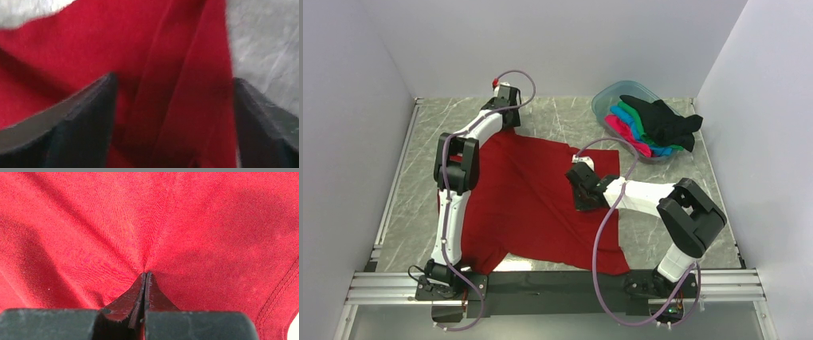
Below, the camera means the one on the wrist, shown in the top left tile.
Determine how far the end effector tips are from the red cloth located at x=181, y=7. I need it in millimetres. No need to be exact.
34 millimeters.
